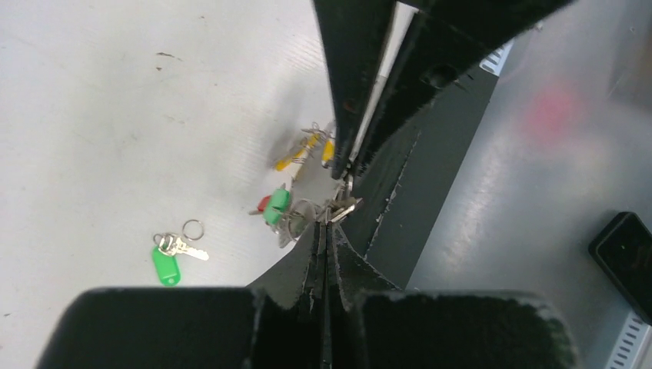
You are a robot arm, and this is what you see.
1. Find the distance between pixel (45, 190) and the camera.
about 34.8 centimeters
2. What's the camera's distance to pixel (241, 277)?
about 38.6 centimeters
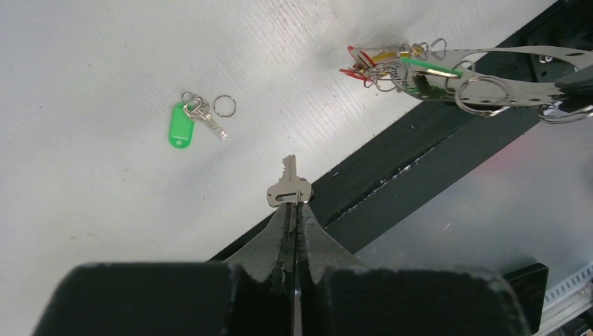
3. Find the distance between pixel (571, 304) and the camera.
about 57.7 centimeters
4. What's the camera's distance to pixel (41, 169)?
about 31.0 centimeters
